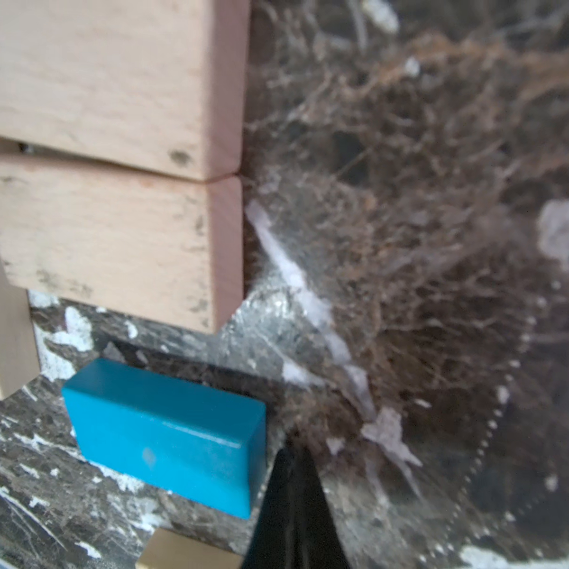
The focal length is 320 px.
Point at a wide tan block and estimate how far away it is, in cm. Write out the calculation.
Position in the image: (122, 240)
Edge pixels: (99, 305), (113, 166)
Apparent size = √((113 - 99)² + (305 - 166)²) = 140 px
Real size ≈ 3.1 cm
Depth = focal length · real size / apparent size = 320 · 3.1 / 140 = 7.1 cm
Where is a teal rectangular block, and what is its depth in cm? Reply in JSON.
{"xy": [178, 433], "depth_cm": 8.3}
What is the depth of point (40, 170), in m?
0.07
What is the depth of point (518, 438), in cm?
7.4
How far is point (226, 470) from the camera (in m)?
0.08
